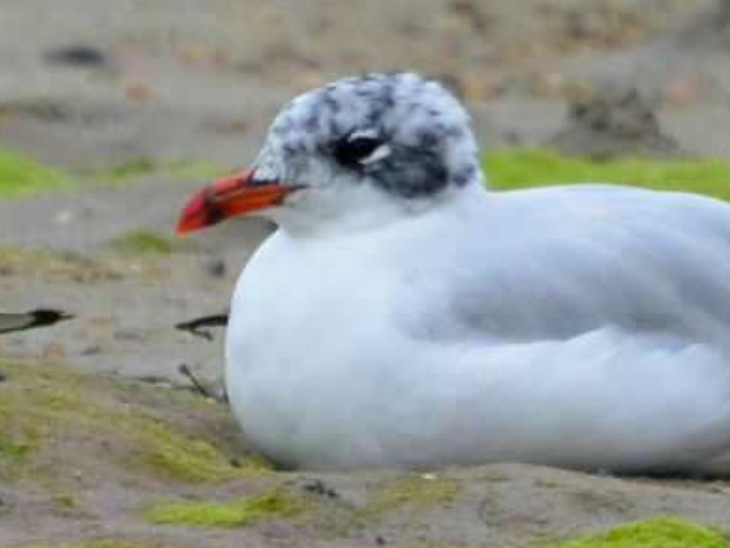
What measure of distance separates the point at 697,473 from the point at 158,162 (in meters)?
4.55

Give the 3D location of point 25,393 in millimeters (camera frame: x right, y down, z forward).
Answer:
(-635, 223, 6474)

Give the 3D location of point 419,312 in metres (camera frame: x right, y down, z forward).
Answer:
(0.10, 0.07, 6.24)

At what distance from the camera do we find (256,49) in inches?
509

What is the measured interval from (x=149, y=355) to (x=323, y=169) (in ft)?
4.62

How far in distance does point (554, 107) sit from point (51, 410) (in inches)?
233

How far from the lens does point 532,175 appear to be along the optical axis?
10.0 metres

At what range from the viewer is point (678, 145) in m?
10.9

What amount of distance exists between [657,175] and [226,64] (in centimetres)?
310

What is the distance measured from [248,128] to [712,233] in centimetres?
480

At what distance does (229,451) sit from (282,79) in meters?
5.96

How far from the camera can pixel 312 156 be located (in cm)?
659

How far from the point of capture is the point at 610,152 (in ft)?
34.1

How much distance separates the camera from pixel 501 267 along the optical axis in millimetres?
6341

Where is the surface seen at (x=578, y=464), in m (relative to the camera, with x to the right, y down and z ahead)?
(0.39, 0.35, 6.31)

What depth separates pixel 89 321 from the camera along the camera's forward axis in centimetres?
816

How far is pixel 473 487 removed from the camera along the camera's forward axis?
5.94m

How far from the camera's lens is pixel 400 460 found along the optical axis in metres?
6.23
